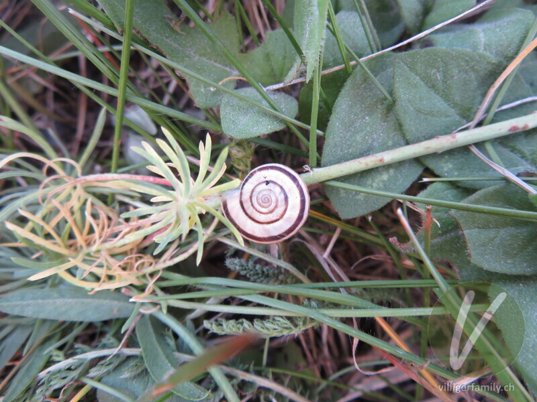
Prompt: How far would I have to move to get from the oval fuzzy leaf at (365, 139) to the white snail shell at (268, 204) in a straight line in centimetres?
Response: ~2.7 centimetres

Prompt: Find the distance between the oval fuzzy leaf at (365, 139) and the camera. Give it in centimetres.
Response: ~9.6 centimetres

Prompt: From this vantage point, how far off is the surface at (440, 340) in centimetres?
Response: ~9.5 centimetres

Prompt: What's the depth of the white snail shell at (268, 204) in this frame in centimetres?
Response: ~9.2 centimetres

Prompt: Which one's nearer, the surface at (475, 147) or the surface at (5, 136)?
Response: the surface at (475, 147)

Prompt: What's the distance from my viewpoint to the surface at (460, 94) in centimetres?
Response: ~9.5 centimetres

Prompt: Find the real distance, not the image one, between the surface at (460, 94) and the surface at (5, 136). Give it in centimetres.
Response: ~12.8 centimetres

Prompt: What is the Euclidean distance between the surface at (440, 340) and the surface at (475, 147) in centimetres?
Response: ~4.3 centimetres

